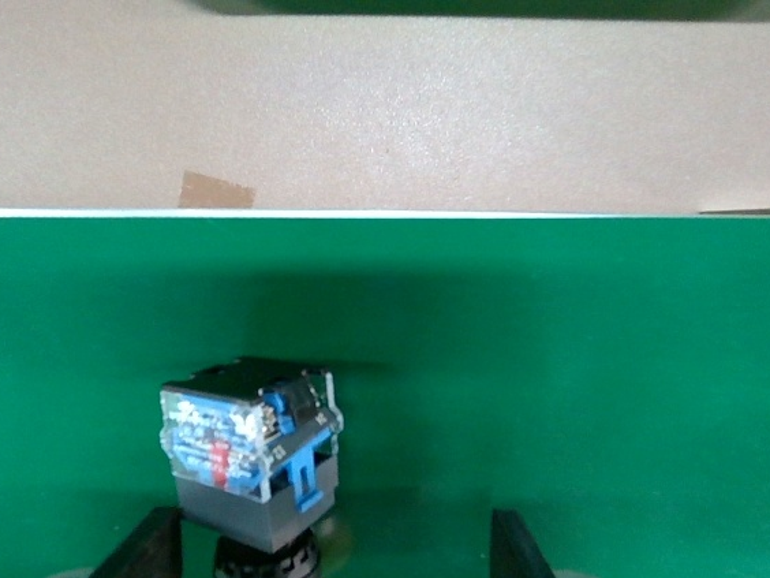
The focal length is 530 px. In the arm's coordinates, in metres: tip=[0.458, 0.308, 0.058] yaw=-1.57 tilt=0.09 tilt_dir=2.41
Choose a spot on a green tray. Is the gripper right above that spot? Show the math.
Green tray: at (595, 376)
Where the gripper would land: (341, 522)
Gap right in the picture ≈ 0.073 m
Gap up in the picture ≈ 0.048 m
Picture right, in the arm's axes = (cos(yaw), sin(yaw)) = (cos(-1.57), sin(-1.57)) = (0.001, -1.000)
Picture up, in the arm's axes = (-sin(yaw), cos(yaw)) = (1.000, 0.001)
Move = gap right * picture right + gap up * picture up = 0.073 * (0.001, -1.000) + 0.048 * (1.000, 0.001) = (0.048, -0.073) m
Target = tip + move = (0.458, 0.308) + (0.048, -0.073) = (0.506, 0.235) m
Distance to move = sqrt(0.048^2 + (-0.073)^2) = 0.087 m
Lined up (within 0.02 m)? 0.087 >= 0.02, so no
